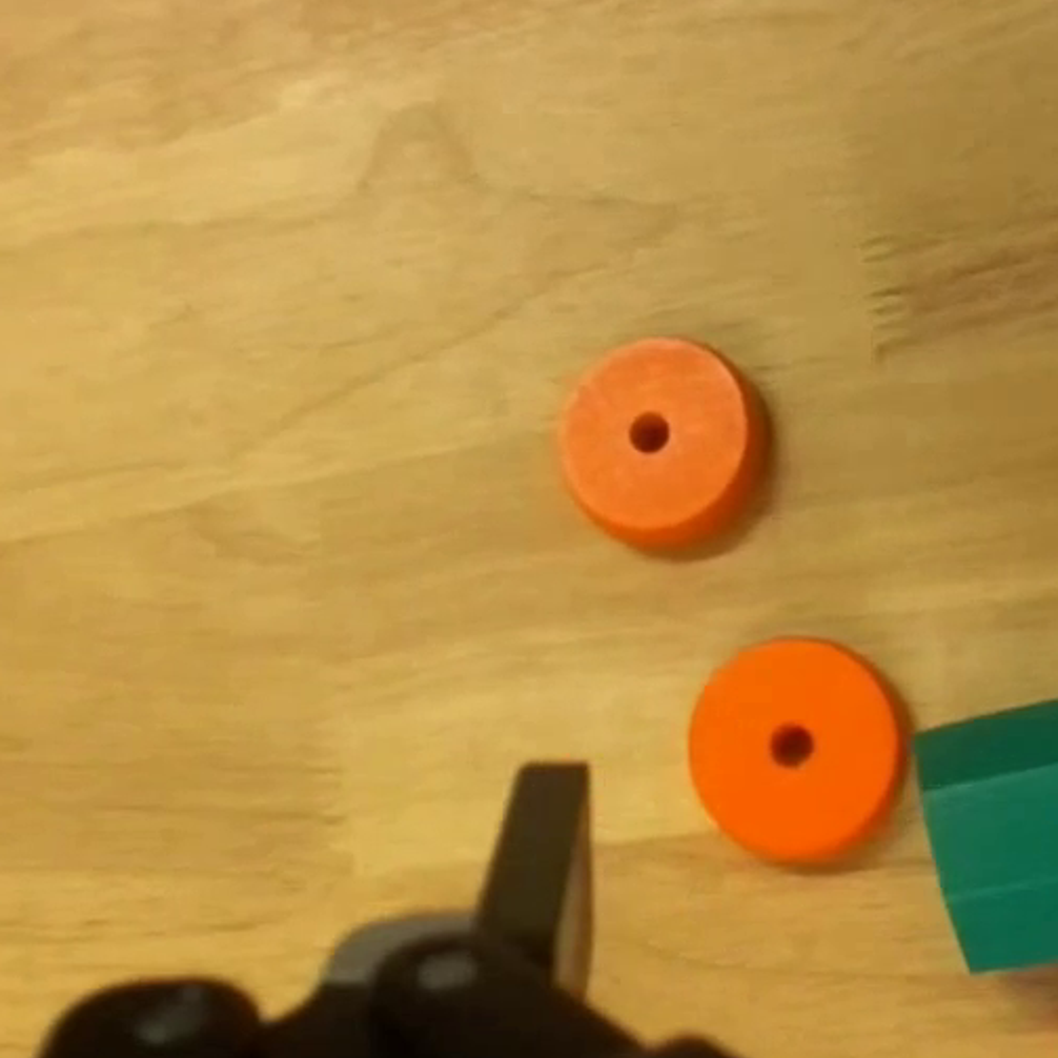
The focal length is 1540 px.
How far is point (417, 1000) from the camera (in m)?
0.111
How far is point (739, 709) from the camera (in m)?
0.256
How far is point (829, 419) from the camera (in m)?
0.272
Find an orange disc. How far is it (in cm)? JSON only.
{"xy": [794, 733], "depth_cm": 25.8}
